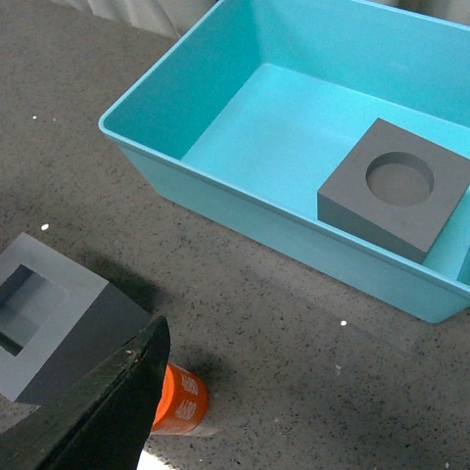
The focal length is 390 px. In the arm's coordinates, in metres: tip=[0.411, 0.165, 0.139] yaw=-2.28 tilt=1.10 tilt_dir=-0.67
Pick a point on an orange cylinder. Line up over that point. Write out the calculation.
Orange cylinder: pixel (183, 405)
Spot straight below the gripper: (322, 432)
Offset right in the image ≈ -0.089 m
Offset up in the image ≈ 0.010 m
Image right, in the arm's axes = (cos(yaw), sin(yaw)) = (cos(-2.28), sin(-2.28)) = (-0.651, -0.759)
Image up, in the arm's axes = (-sin(yaw), cos(yaw)) = (0.759, -0.651)
Move = offset right * image right + offset up * image up = -0.089 * (-0.651, -0.759) + 0.010 * (0.759, -0.651) = (0.066, 0.061) m
Goal = tip + move = (0.411, 0.165) + (0.066, 0.061) = (0.477, 0.226) m
Length of the move = sqrt(0.066^2 + 0.061^2) = 0.090 m
Already lined up (within 0.02 m)? 0.090 >= 0.02, so no
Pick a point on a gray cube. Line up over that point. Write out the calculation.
Gray cube: pixel (50, 318)
Spot straight below the gripper: (322, 432)
Offset right in the image ≈ -0.171 m
Offset up in the image ≈ 0.055 m
Image right, in the arm's axes = (cos(yaw), sin(yaw)) = (cos(-2.28), sin(-2.28)) = (-0.651, -0.759)
Image up, in the arm's axes = (-sin(yaw), cos(yaw)) = (0.759, -0.651)
Move = offset right * image right + offset up * image up = -0.171 * (-0.651, -0.759) + 0.055 * (0.759, -0.651) = (0.153, 0.094) m
Goal = tip + move = (0.411, 0.165) + (0.153, 0.094) = (0.564, 0.259) m
Length of the move = sqrt(0.153^2 + 0.094^2) = 0.180 m
Already lined up (within 0.02 m)? 0.180 >= 0.02, so no
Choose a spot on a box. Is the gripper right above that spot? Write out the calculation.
Box: pixel (240, 122)
Spot straight below the gripper: (322, 432)
Offset right in the image ≈ -0.080 m
Offset up in the image ≈ 0.310 m
Image right, in the arm's axes = (cos(yaw), sin(yaw)) = (cos(-2.28), sin(-2.28)) = (-0.651, -0.759)
Image up, in the arm's axes = (-sin(yaw), cos(yaw)) = (0.759, -0.651)
Move = offset right * image right + offset up * image up = -0.080 * (-0.651, -0.759) + 0.310 * (0.759, -0.651) = (0.287, -0.141) m
Goal = tip + move = (0.411, 0.165) + (0.287, -0.141) = (0.698, 0.024) m
Length of the move = sqrt(0.287^2 + (-0.141)^2) = 0.320 m
Lined up (within 0.02 m)? 0.320 >= 0.02, so no
